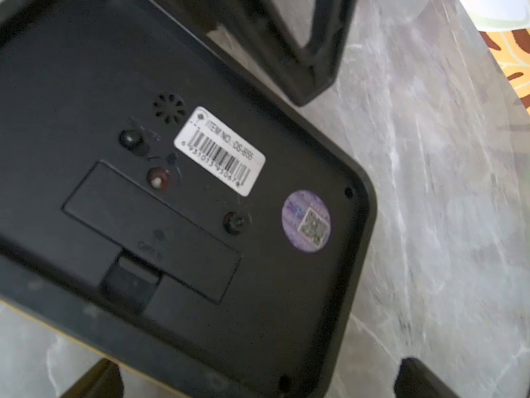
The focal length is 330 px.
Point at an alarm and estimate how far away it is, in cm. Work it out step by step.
Location: (108, 183)
Edges: (37, 319), (245, 69)
Size in pixels = sqrt((245 - 37)^2 + (319 - 69)^2) = 325 px
True size ≈ 10.1 cm
Depth = focal length * true size / size in pixels = 330 * 10.1 / 325 = 10.3 cm
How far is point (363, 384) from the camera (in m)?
0.165
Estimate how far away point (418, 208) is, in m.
0.217
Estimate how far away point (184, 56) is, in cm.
12.4
